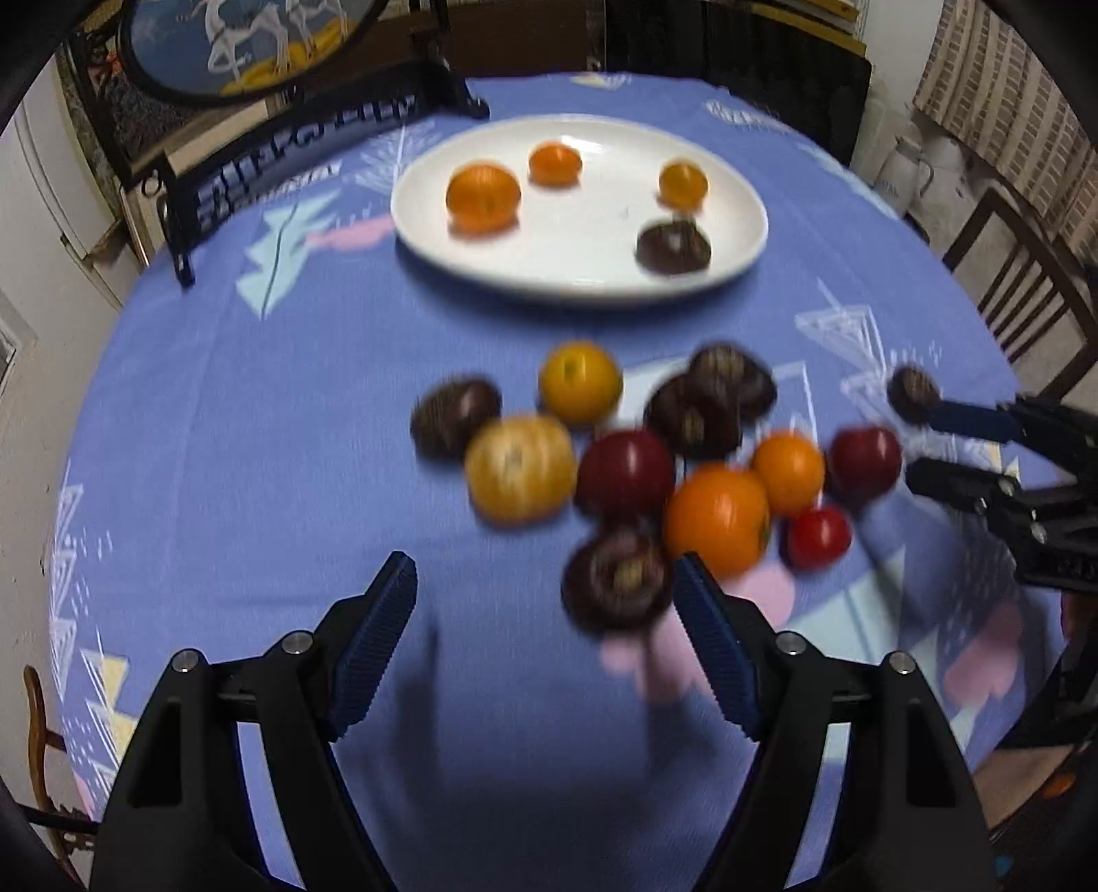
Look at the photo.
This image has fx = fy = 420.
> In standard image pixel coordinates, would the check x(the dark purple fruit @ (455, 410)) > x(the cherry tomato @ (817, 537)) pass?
no
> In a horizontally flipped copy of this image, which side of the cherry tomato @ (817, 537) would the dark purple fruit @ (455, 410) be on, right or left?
right
